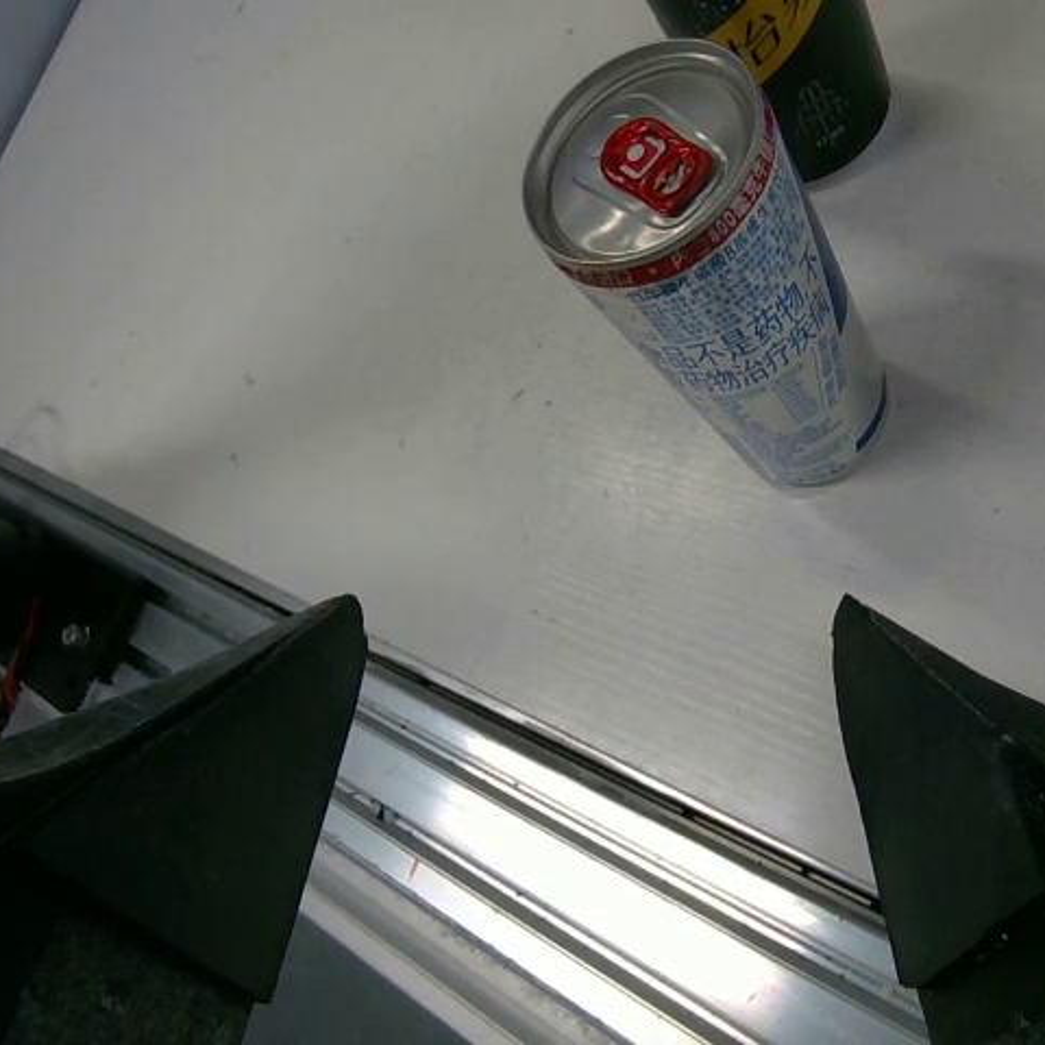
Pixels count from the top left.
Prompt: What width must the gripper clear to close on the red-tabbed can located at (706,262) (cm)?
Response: about 4.9 centimetres

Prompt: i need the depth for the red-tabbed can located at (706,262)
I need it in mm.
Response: about 161 millimetres

